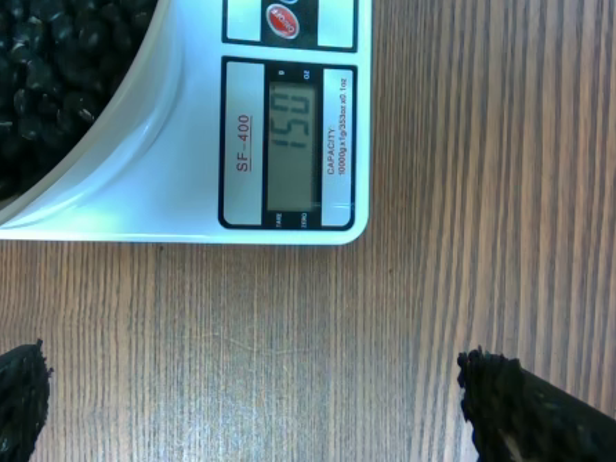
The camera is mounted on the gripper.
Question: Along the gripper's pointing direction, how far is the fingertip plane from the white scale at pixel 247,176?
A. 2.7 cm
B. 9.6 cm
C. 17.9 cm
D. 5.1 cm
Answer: B

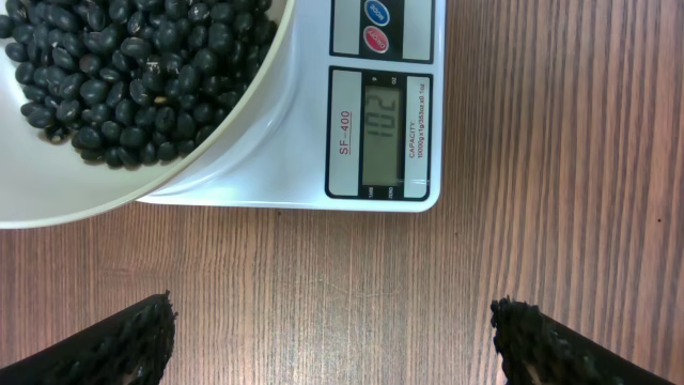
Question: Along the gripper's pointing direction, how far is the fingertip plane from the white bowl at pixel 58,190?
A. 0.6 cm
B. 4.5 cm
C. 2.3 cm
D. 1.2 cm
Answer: B

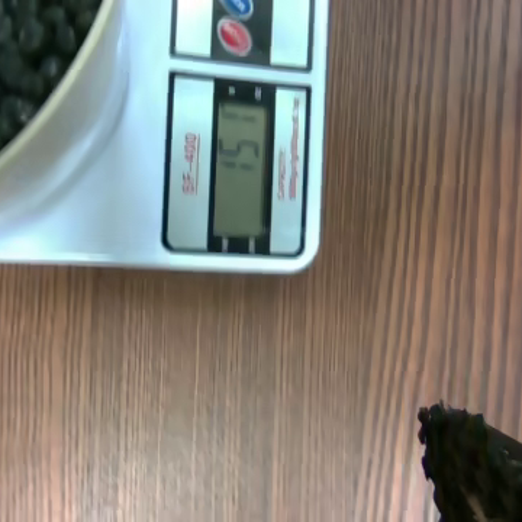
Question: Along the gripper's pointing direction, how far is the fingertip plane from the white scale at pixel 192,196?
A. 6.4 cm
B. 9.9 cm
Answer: B

